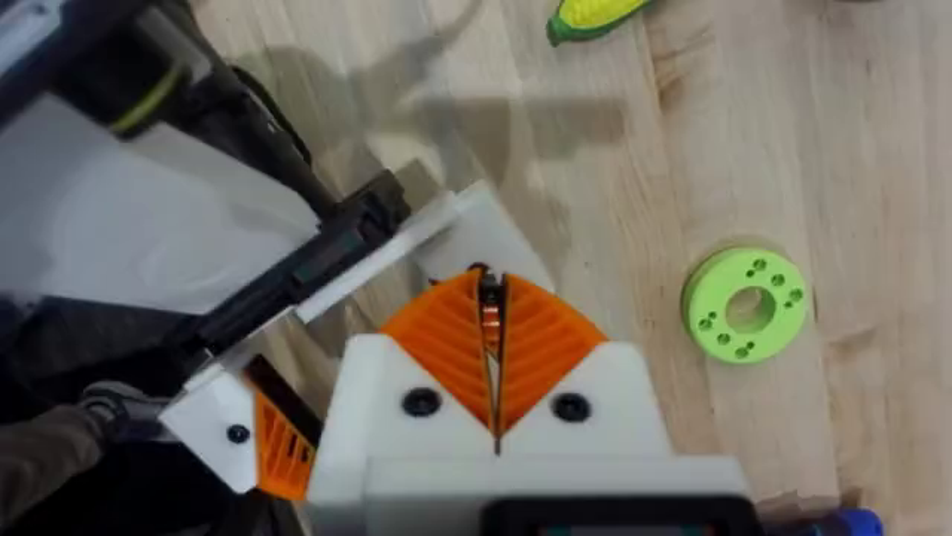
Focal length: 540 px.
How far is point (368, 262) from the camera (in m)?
0.202
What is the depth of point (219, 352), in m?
0.224
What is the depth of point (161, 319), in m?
1.320
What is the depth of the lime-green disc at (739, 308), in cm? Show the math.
True span ≈ 8.7 cm
Endpoints: (702, 346), (789, 260)
Span in pixels = √((789 − 702)² + (346 − 260)²) = 122 px
Distance = focal length × true span / span in pixels = 540 × 8.7 / 122 = 38.5 cm
